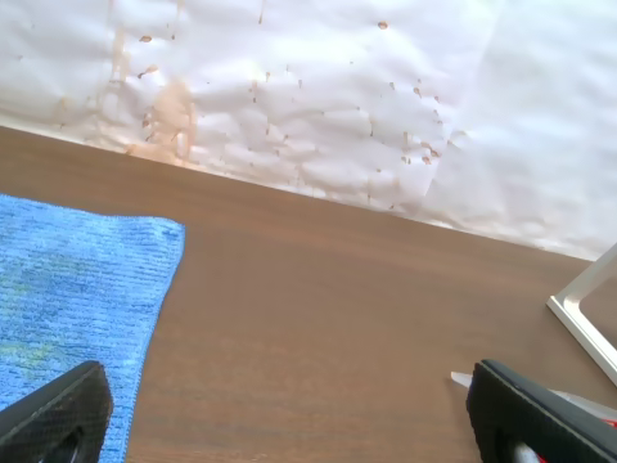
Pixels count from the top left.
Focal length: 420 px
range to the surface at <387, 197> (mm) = 643
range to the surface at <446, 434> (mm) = 320
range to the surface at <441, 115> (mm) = 594
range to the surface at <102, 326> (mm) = 300
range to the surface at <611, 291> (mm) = 643
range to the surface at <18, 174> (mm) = 444
